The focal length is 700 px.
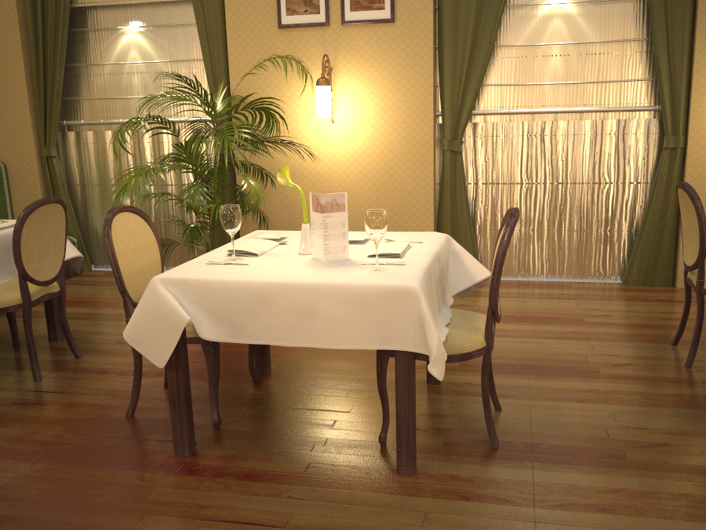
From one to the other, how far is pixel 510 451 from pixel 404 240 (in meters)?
1.06

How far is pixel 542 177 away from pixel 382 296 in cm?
341

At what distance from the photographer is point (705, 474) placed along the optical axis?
8.37 feet

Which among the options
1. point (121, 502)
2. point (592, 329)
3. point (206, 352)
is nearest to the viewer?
point (121, 502)

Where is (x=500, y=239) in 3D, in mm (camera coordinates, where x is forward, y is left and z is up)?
(2847, -604, 106)

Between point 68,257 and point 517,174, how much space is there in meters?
3.34

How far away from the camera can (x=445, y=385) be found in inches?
137

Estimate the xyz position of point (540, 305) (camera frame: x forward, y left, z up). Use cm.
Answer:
(487, -132, -28)

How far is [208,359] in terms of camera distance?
3000mm

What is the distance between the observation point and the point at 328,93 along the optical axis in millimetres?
5202

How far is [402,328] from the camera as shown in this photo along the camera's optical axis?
2.46 meters

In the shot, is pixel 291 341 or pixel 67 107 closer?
pixel 291 341

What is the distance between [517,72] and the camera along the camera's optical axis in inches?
211

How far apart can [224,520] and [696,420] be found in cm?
204

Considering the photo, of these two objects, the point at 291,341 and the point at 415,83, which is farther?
the point at 415,83

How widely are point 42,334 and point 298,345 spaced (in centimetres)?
270

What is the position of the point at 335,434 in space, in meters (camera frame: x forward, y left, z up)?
(2.98, 0.08, -0.73)

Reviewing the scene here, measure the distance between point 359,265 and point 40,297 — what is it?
1979mm

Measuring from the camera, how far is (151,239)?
11.0ft

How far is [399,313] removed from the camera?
2.45 metres

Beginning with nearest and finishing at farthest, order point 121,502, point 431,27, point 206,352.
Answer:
1. point 121,502
2. point 206,352
3. point 431,27

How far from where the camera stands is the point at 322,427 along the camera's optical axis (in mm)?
3050
